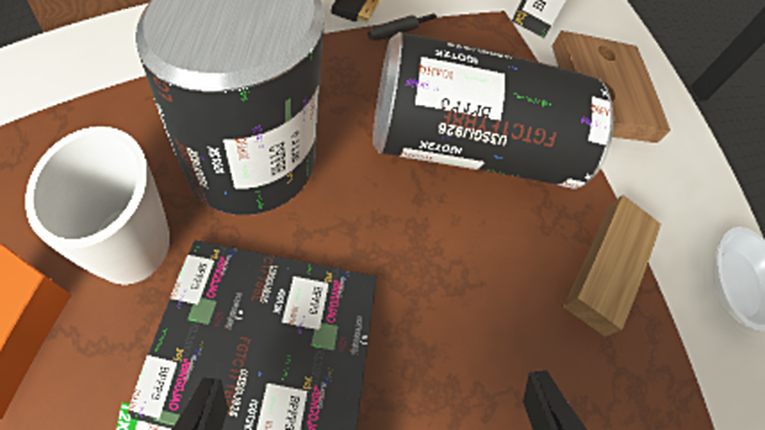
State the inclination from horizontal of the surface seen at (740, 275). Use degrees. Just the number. 0
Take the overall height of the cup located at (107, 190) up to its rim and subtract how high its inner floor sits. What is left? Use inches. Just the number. 2.5
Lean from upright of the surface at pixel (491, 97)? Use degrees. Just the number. 63
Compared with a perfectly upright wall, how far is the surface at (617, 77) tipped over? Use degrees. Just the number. 89
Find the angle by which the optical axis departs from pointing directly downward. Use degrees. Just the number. 27
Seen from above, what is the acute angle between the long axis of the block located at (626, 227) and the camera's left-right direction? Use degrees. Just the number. 57
